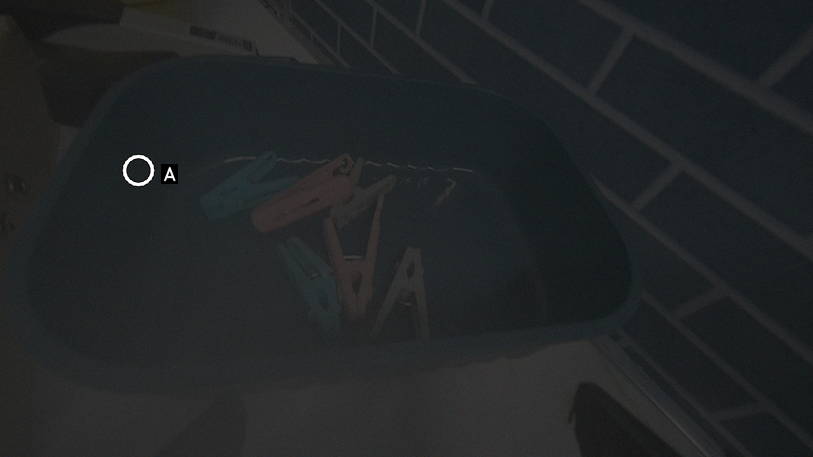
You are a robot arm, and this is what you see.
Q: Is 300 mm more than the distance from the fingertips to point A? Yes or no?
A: yes
